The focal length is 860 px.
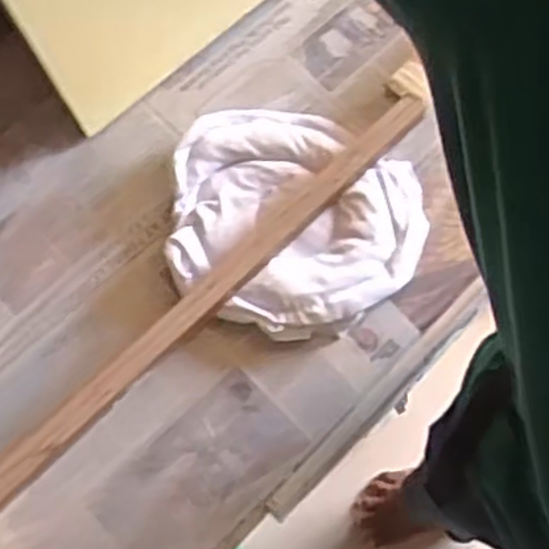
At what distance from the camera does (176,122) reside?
2.407 ft

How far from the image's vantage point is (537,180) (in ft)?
0.862

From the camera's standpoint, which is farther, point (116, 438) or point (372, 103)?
point (372, 103)

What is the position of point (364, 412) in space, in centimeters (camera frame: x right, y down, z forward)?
(7.1, 10.8, 68.1)

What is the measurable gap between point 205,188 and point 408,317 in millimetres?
193

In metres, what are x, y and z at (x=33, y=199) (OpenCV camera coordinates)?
(-0.197, -0.062, 0.715)

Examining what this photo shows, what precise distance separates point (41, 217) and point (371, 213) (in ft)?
0.880

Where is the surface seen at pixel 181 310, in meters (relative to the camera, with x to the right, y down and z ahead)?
(-0.069, 0.027, 0.650)

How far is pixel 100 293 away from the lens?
68.8 centimetres

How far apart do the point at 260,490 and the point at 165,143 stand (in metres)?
0.293

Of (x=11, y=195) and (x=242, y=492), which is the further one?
(x=11, y=195)

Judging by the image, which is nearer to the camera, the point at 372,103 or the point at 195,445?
the point at 195,445

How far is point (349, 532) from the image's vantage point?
1357mm

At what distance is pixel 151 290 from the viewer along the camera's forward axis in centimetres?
68.5

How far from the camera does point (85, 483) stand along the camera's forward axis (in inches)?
25.60

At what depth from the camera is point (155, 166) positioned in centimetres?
71.7

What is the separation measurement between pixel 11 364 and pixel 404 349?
0.994 feet

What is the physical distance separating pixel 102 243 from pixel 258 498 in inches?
9.25

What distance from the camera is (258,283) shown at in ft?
2.186

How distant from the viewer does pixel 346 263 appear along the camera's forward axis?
667 millimetres

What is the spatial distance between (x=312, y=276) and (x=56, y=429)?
0.216 meters
